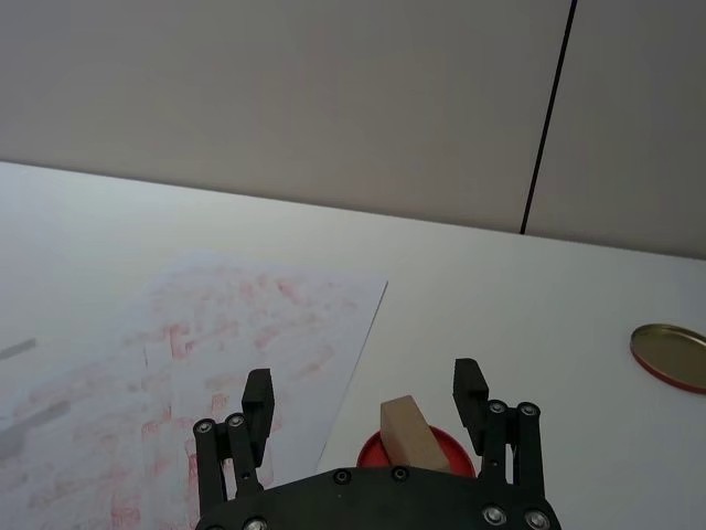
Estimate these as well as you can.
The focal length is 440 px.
what depth is pixel (469, 276) at
[cm] 38.3
Which one is more in the foreground, pixel (441, 201) or the small tan wooden block stamp @ (410, 432)? small tan wooden block stamp @ (410, 432)
distance camera pixel (556, 506)
[cm] 21.6
How much extra distance from the camera does pixel (266, 237) have compared with pixel (481, 36)? [cm] 7.3
Which of the two, pixel (103, 51) or pixel (168, 332), is further from the camera? pixel (103, 51)
How much distance lies between the small tan wooden block stamp @ (410, 432) and pixel (103, 51), point to point? [cm] 52.1
How long would a straight line from pixel (481, 36) to pixel (469, 276) be? [cm] 20.5
Can you estimate how far pixel (441, 201) is from pixel (168, 332)? [cm] 30.2
